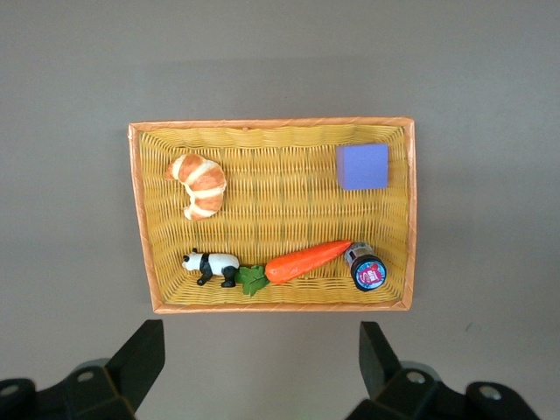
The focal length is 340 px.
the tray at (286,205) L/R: Right
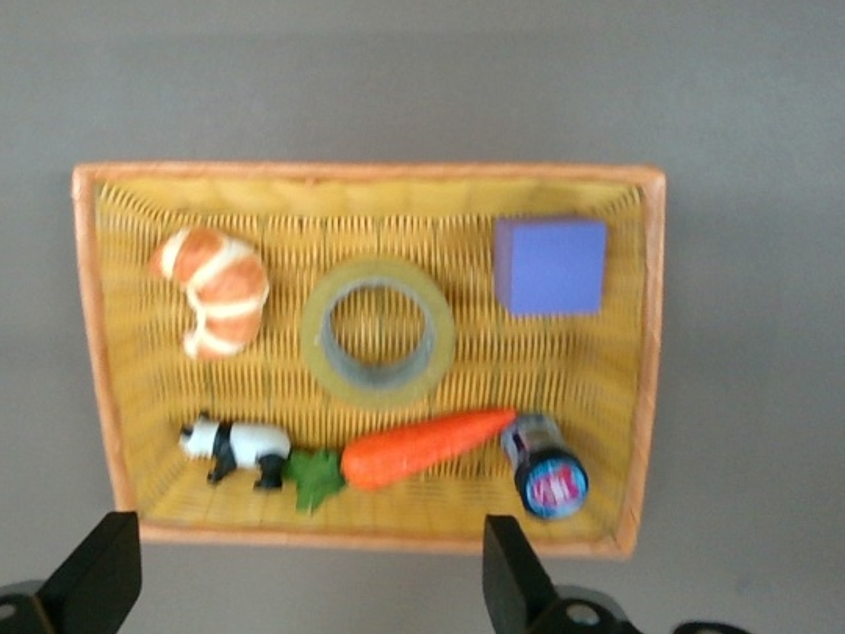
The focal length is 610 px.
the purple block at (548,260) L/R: Right
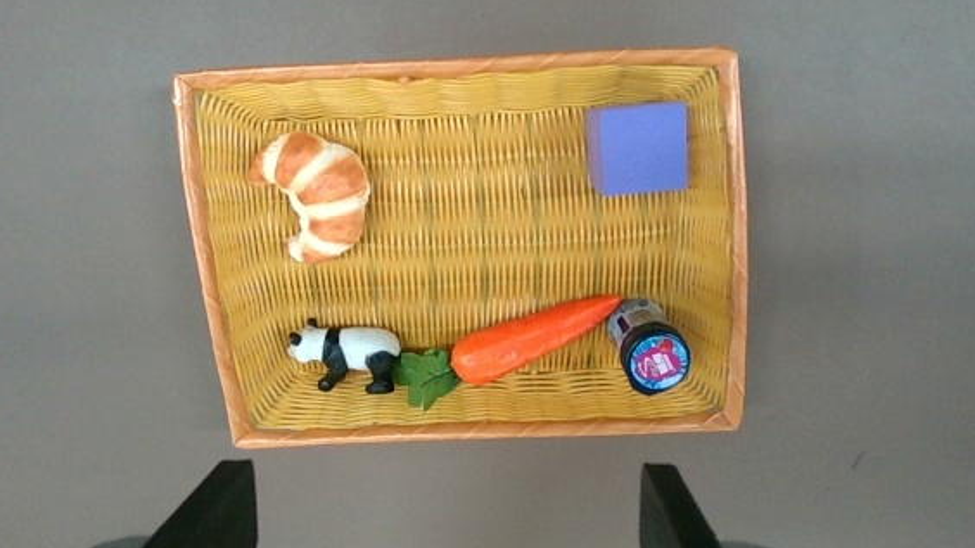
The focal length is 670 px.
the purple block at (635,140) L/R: Right
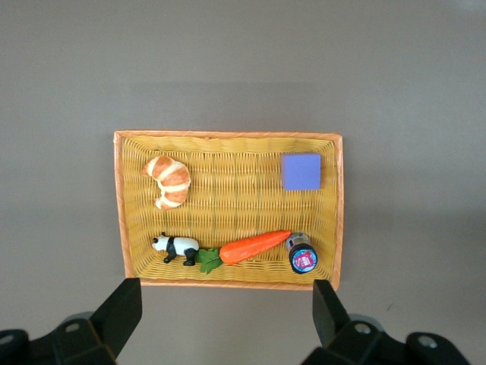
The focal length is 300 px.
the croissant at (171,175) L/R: Left
